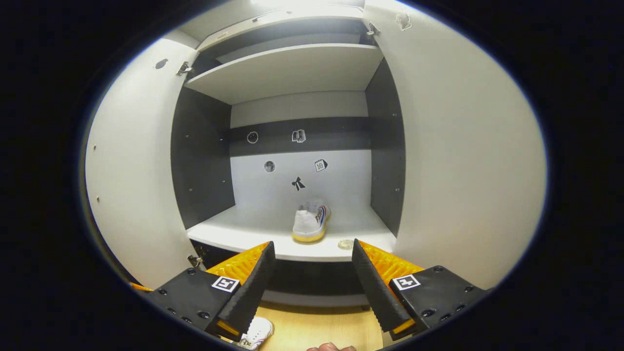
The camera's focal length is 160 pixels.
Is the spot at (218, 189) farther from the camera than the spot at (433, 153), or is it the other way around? the spot at (218, 189)
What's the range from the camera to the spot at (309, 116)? 46.3 cm
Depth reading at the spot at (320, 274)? 36.9 cm
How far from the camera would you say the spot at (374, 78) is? 30.5 cm
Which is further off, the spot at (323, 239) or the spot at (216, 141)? the spot at (216, 141)
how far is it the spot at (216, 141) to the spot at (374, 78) 51.5 cm
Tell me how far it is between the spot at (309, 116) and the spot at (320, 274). 54.8 cm
